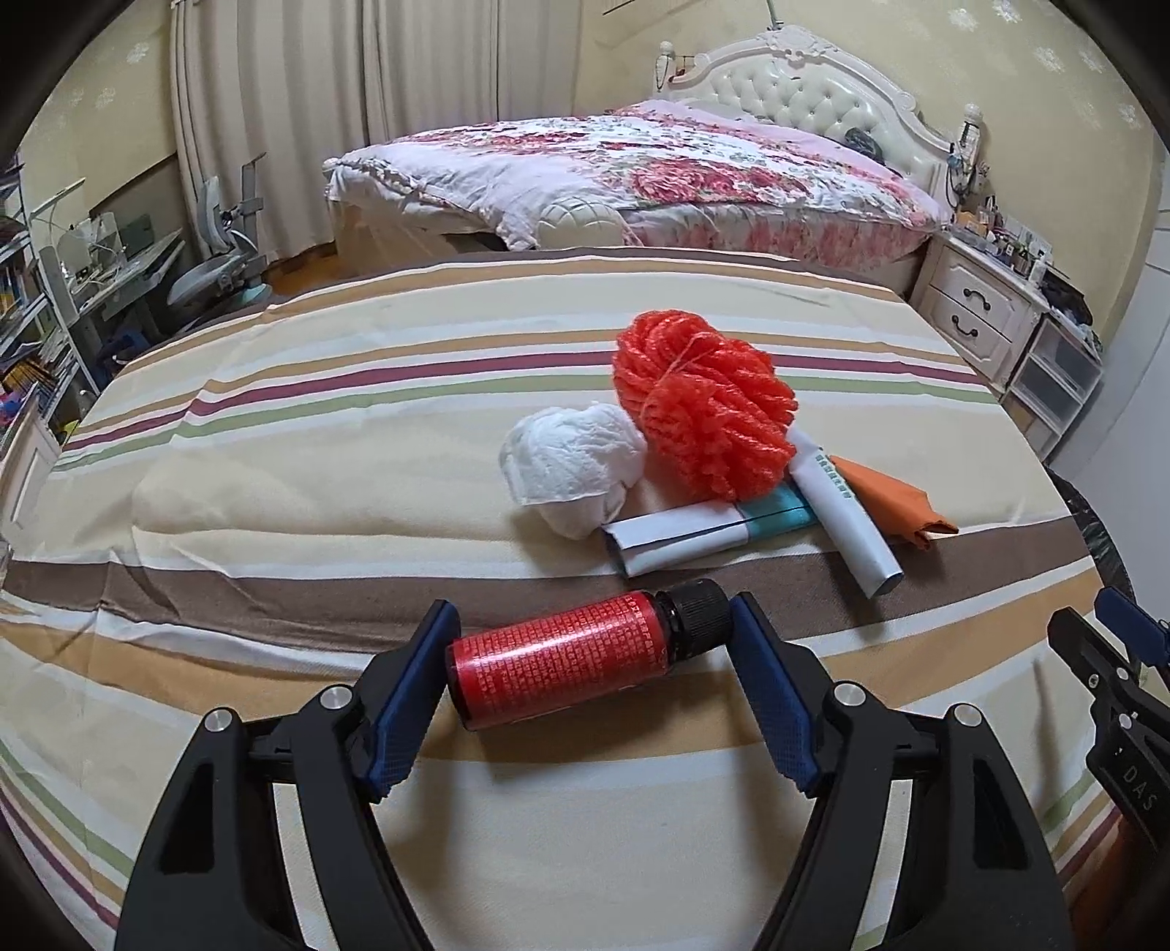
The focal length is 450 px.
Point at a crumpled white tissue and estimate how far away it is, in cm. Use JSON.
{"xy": [571, 469], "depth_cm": 13.0}
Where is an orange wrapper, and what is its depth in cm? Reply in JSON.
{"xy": [900, 505], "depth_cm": 13.8}
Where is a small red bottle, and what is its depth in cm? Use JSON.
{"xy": [567, 659], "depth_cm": 9.6}
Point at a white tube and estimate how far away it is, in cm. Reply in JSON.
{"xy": [849, 513], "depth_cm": 13.7}
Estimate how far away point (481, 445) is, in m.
0.179
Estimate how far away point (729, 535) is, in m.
0.141
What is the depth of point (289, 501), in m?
0.157
